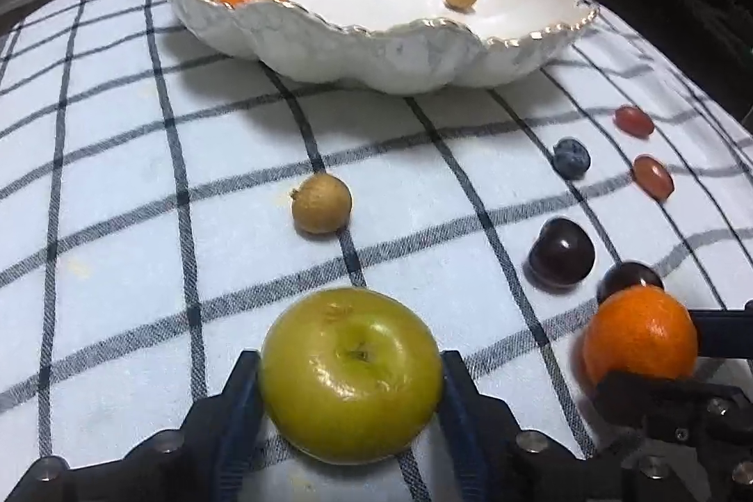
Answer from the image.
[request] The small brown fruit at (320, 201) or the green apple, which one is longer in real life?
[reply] green apple
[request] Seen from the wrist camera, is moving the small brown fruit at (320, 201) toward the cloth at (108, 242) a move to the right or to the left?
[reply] left
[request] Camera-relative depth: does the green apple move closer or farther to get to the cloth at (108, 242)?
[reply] farther
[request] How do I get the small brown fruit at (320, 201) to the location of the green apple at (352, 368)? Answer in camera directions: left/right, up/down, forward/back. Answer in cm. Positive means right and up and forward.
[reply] +1.1, -4.4, -6.0
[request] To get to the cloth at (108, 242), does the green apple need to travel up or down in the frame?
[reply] up
